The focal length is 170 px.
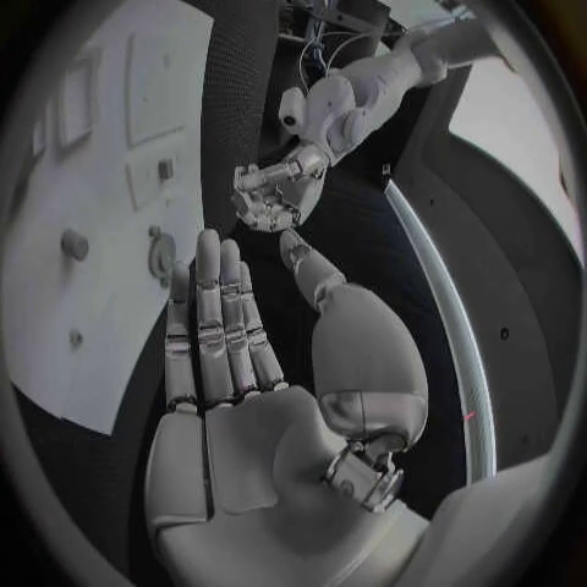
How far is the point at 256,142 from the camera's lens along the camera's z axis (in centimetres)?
52.7

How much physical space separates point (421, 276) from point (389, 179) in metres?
1.490

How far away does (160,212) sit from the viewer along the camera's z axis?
200 millimetres

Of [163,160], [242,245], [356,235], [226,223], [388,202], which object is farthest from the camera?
[388,202]

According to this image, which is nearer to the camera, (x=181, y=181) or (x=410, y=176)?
(x=181, y=181)

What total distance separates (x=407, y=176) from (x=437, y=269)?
1144mm

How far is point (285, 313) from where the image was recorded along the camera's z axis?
0.762m

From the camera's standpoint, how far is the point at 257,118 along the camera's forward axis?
1.492ft

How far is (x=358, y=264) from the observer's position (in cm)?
109.6

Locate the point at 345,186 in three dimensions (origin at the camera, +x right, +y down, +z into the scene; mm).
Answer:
(654, -989, 1716)

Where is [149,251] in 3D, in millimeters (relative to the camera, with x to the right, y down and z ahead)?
(-218, -51, 198)

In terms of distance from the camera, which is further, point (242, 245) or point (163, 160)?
point (242, 245)

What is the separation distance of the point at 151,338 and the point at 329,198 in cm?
156.7

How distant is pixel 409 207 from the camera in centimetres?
164.6

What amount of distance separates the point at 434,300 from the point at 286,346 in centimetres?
148.7

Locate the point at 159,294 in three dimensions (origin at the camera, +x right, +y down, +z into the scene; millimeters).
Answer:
(-233, 3, 240)

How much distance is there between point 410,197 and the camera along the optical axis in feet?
5.338

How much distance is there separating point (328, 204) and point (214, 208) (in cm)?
121.6

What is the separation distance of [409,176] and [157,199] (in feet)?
8.307

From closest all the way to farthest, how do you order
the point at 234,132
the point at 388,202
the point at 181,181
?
the point at 181,181 < the point at 234,132 < the point at 388,202

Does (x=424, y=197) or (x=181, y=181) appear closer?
(x=181, y=181)

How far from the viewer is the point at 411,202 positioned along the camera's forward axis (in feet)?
5.261

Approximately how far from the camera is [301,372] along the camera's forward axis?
65.4 centimetres
